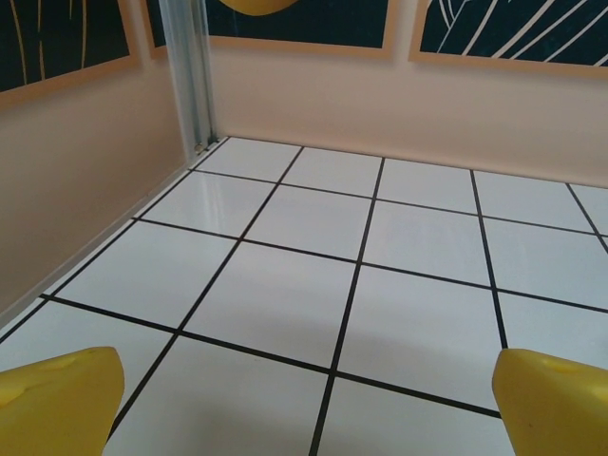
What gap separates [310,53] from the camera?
1.467 feet

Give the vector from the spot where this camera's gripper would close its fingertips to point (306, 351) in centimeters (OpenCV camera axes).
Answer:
(0.1, 3.9, 13.3)

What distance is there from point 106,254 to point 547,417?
11.84 inches

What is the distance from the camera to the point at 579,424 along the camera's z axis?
0.07 metres

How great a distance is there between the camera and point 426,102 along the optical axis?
0.44 m

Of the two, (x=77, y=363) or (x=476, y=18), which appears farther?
(x=476, y=18)

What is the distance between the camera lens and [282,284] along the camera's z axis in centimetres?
27.2

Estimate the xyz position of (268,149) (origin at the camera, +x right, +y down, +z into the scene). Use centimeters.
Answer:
(-4.2, -9.9, 46.2)

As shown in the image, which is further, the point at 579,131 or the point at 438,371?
the point at 579,131

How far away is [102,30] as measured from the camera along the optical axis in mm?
353

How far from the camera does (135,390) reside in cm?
20.3

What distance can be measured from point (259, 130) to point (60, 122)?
9.97 inches

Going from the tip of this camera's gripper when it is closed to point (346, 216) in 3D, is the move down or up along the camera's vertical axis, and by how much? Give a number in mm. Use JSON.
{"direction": "up", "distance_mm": 47}

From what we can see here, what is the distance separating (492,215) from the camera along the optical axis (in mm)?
353

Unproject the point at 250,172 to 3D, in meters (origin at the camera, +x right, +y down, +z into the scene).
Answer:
(-0.057, -0.063, 0.412)

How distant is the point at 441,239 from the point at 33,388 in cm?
30.3

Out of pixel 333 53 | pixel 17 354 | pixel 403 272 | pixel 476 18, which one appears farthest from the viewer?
pixel 333 53

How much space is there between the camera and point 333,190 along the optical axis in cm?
38.3

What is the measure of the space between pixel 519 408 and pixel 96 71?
40.9 centimetres

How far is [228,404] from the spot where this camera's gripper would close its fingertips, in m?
0.13

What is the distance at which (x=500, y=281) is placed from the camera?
27.9 cm

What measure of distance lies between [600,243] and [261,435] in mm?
321

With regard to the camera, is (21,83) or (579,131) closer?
(21,83)

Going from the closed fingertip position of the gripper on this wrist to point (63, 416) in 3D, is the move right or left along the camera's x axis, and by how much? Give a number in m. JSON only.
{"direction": "left", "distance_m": 0.048}

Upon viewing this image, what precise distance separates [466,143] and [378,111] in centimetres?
11.4

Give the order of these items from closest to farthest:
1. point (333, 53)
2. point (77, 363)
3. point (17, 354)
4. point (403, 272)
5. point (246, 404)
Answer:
point (77, 363)
point (246, 404)
point (17, 354)
point (403, 272)
point (333, 53)

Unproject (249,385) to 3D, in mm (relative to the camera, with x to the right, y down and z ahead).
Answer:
(-29, 86, 208)
